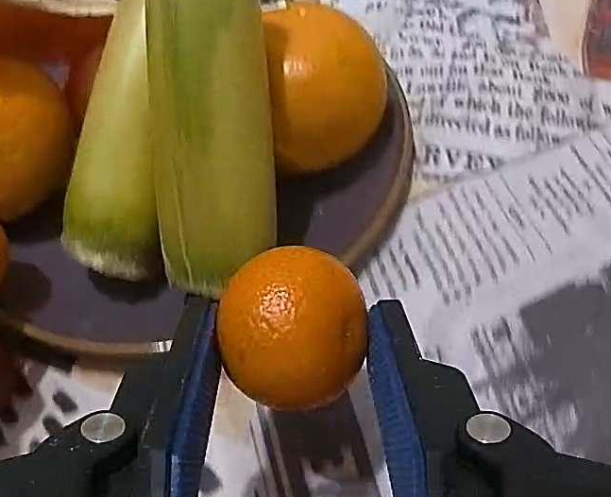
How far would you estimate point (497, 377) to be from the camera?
6.63 inches

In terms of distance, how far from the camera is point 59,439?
7.6 cm

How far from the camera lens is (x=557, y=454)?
0.074 meters

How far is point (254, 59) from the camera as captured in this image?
0.159m

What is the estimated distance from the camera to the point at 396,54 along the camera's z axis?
0.254 meters

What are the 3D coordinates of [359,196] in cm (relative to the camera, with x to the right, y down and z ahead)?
(1.9, -1.8, 20.2)

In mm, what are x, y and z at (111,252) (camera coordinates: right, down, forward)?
(-60, 2, 176)

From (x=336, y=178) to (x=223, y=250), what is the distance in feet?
0.214

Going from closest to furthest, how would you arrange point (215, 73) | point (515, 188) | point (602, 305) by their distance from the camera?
point (215, 73)
point (602, 305)
point (515, 188)

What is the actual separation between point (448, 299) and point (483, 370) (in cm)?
2.6

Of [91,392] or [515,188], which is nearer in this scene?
[91,392]

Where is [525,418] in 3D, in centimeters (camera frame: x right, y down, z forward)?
(6.5, 5.1, 16.0)

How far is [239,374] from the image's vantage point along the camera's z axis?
11.0 cm

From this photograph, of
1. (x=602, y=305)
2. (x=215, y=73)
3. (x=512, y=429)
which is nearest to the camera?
(x=512, y=429)

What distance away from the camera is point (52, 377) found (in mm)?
182

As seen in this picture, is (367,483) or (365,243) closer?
(367,483)

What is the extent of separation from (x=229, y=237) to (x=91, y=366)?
0.227 ft

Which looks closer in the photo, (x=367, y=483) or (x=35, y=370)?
(x=367, y=483)

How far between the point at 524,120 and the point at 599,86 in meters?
0.045

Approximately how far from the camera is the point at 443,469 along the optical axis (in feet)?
0.249

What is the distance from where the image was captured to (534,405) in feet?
0.530

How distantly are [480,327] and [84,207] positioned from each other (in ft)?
0.426

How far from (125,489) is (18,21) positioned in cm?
17.0
